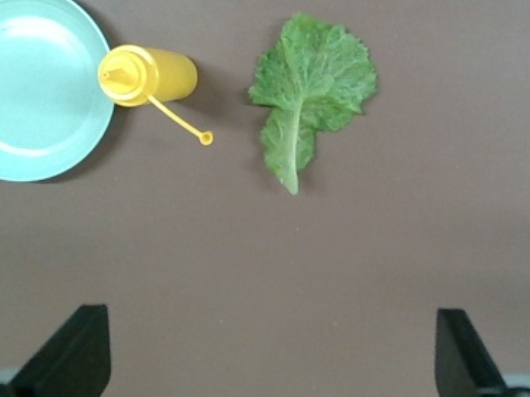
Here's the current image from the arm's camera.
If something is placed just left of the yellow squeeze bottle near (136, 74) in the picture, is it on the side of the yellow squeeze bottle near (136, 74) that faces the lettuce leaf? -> No
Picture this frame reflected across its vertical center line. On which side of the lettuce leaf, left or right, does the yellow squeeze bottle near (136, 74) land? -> Right
